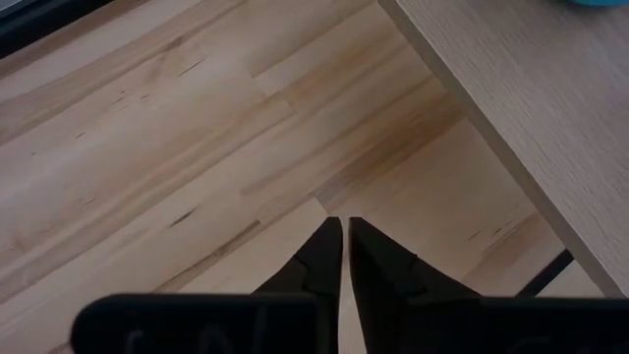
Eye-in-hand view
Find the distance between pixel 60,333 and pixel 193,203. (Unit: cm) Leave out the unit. 14.0
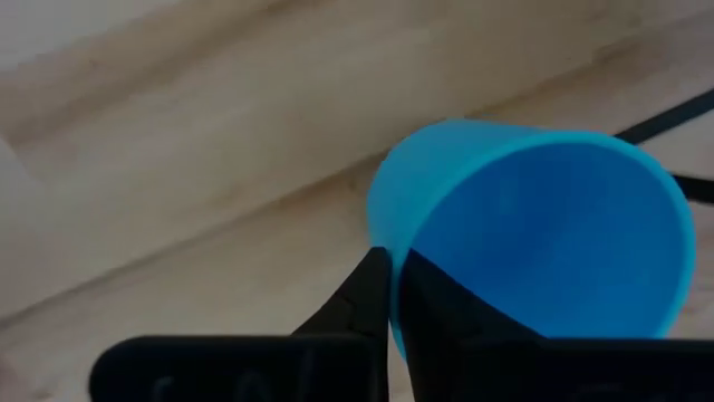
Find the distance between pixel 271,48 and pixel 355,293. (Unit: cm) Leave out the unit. 12.9
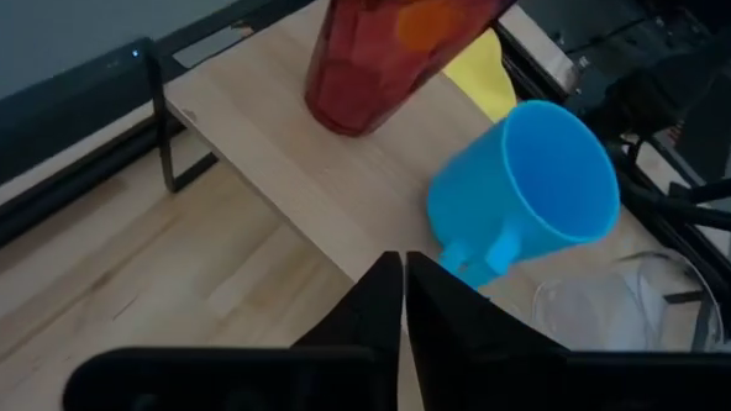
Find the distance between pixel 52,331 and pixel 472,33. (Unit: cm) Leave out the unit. 34.9
